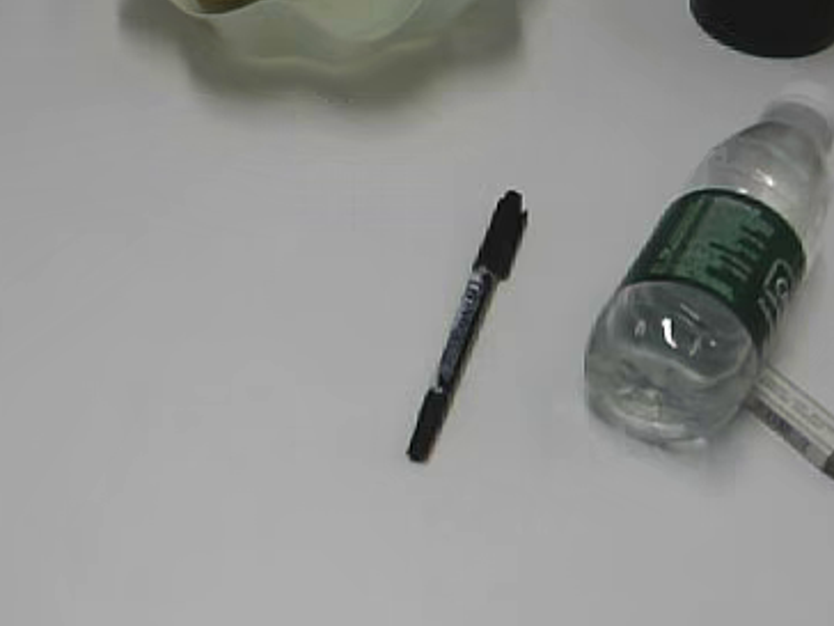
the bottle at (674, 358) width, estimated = 0.05m
